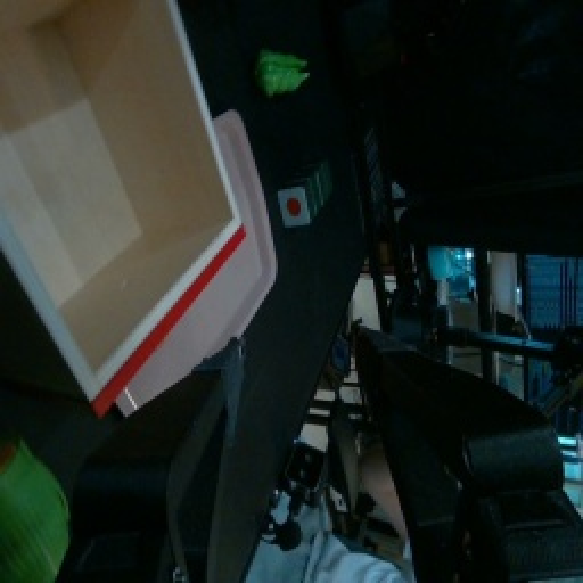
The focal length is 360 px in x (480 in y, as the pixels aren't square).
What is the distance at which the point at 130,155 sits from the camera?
7.63 inches

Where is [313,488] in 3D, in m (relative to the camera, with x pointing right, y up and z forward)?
(0.025, -0.180, 0.440)

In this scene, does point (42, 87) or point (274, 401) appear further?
point (274, 401)

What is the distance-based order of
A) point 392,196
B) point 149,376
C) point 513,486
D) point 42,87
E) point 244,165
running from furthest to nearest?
point 392,196
point 244,165
point 149,376
point 42,87
point 513,486

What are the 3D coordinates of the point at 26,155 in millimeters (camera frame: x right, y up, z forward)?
(-125, 49, 166)

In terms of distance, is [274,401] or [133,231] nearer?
[133,231]

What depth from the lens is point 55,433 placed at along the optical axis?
0.196 meters

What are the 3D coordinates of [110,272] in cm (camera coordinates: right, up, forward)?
(-10.1, 0.9, 19.7)

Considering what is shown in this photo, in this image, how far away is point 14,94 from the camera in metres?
0.162

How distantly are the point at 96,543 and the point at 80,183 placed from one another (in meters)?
0.162

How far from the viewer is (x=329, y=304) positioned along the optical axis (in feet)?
1.797

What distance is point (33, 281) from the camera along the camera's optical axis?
104 mm

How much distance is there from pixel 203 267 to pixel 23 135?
0.097 meters

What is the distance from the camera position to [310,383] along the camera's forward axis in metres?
0.501

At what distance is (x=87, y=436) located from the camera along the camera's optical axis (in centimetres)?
21.3

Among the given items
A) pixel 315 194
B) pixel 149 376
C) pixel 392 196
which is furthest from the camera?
pixel 392 196

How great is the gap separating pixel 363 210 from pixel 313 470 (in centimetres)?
38.6

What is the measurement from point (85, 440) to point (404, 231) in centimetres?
76.7

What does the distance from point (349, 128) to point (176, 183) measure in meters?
0.474

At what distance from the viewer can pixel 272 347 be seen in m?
0.410

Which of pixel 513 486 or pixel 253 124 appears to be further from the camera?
pixel 253 124

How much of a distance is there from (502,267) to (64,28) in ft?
4.064

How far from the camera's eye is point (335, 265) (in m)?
0.571
